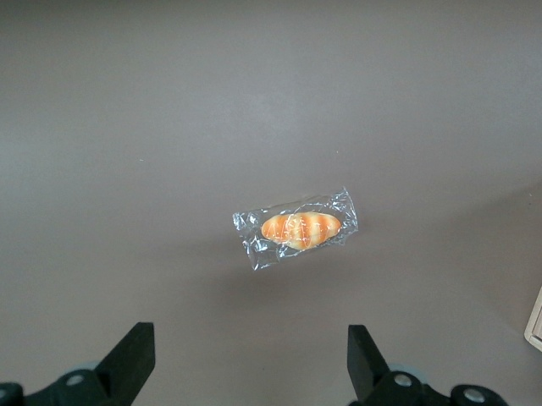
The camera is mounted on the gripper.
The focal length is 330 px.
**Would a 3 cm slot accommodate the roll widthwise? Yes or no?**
no

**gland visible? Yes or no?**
no

